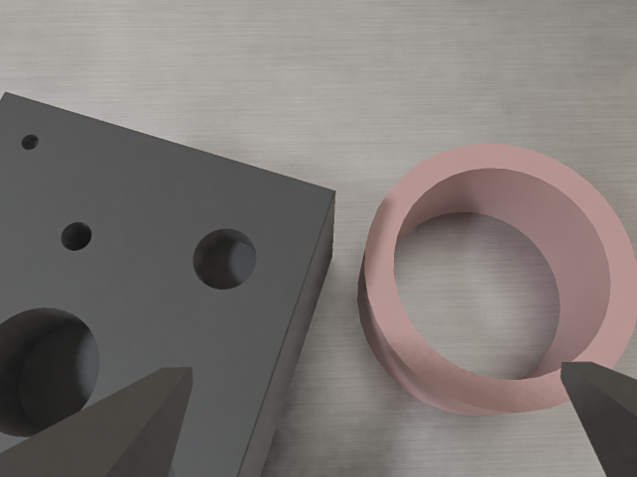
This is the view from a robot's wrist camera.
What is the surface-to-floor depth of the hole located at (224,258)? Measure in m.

0.013 m

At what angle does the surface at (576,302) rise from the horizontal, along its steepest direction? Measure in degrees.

90 degrees

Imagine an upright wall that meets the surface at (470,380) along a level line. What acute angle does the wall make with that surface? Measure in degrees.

90 degrees

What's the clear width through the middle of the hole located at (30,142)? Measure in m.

0.005 m

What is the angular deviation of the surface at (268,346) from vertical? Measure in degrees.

90 degrees

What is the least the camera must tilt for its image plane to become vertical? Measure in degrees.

73 degrees

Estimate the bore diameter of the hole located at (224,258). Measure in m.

0.019 m

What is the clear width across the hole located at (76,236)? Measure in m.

0.009 m

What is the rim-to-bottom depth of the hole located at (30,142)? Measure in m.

0.004 m

